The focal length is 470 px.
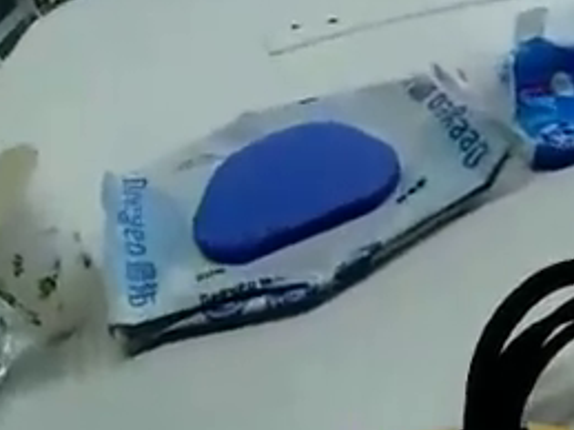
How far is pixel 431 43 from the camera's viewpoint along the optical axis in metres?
0.33

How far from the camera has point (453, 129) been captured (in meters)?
0.23

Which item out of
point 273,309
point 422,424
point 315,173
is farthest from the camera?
point 315,173

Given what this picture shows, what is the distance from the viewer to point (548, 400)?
0.14 meters

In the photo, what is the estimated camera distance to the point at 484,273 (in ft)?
0.62

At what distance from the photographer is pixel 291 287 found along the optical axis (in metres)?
0.21

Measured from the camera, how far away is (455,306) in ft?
0.60

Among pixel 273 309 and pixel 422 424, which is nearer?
pixel 422 424

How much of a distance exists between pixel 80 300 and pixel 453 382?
0.19 metres

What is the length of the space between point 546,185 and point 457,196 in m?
0.05

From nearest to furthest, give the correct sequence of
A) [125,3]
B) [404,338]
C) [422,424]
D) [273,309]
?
[422,424]
[404,338]
[273,309]
[125,3]

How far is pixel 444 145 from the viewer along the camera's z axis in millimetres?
232

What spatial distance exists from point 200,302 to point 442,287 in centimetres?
10.8

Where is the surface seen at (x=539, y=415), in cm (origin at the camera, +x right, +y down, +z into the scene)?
(8.7, 7.5, 14.2)

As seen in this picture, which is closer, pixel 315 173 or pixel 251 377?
pixel 251 377

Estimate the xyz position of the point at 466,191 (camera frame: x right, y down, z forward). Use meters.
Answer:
(0.084, -0.011, 0.208)

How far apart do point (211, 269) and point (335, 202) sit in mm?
69

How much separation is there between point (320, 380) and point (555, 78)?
0.702ft

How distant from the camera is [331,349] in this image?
0.621 feet

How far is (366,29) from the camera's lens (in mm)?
371

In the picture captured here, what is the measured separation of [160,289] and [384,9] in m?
0.31

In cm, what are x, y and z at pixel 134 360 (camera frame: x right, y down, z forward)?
(-8.0, 6.7, 21.6)

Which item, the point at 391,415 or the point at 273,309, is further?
the point at 273,309
